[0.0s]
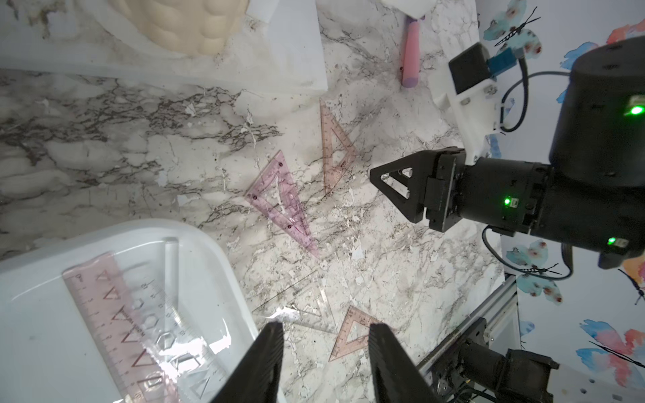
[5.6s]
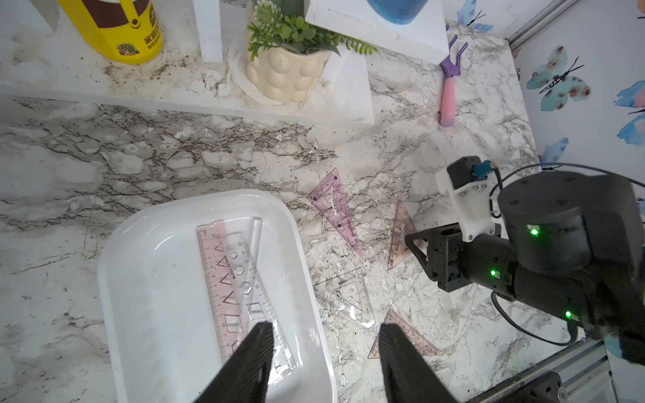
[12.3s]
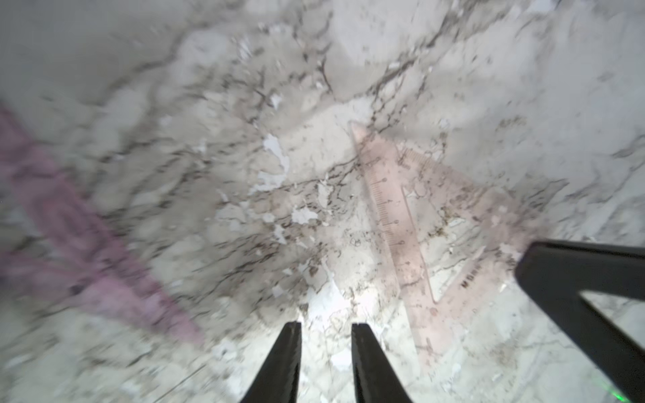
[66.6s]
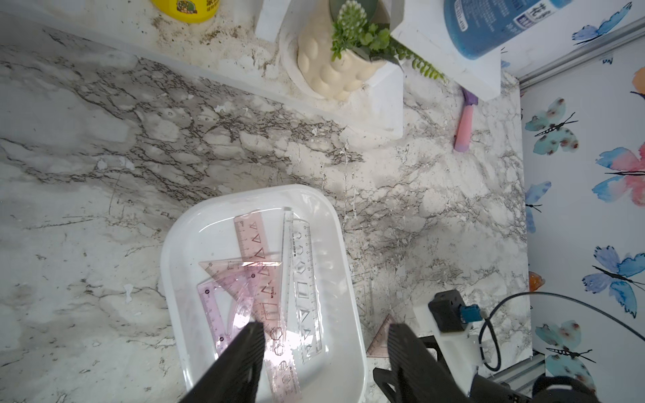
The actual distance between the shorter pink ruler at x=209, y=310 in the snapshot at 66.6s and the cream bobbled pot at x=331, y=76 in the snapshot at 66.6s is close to 27.7 cm.
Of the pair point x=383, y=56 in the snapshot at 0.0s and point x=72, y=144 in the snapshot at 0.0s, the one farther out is point x=383, y=56 in the snapshot at 0.0s.
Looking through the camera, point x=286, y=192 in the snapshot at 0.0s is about 26.5 cm away.
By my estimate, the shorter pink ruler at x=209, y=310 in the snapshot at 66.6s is 23.6 cm from the camera.
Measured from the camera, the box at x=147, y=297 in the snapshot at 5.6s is 23.0 cm away.
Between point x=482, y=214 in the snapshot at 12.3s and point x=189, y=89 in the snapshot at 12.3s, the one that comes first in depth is point x=189, y=89 in the snapshot at 12.3s.
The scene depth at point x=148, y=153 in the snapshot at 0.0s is 19.6 cm.
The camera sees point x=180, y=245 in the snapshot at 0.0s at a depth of 20.7 cm.
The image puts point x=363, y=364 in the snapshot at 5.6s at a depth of 30.5 cm.
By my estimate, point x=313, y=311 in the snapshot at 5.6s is 23.3 cm from the camera.
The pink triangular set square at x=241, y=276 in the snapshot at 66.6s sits 25.3 cm from the camera.
